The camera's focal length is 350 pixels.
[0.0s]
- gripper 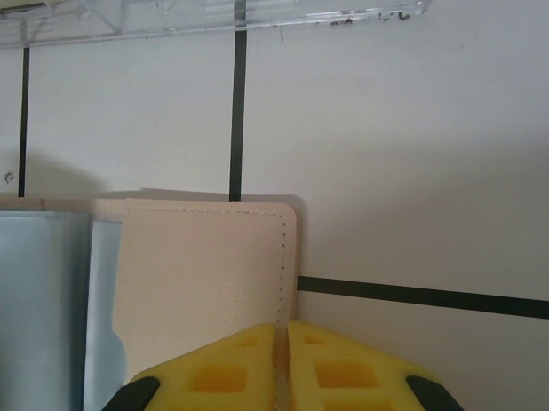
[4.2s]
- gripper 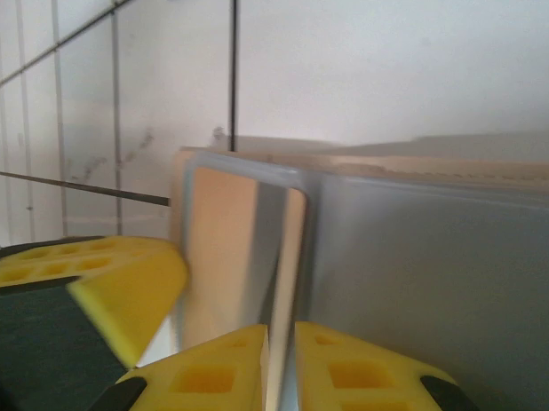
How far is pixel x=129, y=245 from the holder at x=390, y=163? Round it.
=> 10 centimeters
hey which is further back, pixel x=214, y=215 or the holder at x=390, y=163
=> pixel x=214, y=215
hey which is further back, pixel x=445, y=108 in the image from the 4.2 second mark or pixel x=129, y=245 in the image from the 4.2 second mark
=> pixel x=129, y=245 in the image from the 4.2 second mark
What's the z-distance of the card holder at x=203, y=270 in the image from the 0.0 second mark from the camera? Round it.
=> 10 centimeters
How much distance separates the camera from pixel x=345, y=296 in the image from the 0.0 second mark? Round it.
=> 9 centimeters
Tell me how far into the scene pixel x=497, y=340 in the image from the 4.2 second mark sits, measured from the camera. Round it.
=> 6 centimeters
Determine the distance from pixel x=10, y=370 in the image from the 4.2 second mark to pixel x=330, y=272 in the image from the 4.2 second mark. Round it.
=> 10 centimeters
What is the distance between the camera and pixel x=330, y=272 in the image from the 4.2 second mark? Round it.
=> 9 centimeters
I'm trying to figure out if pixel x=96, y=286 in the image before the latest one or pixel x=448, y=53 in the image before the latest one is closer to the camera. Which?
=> pixel x=448, y=53 in the image before the latest one
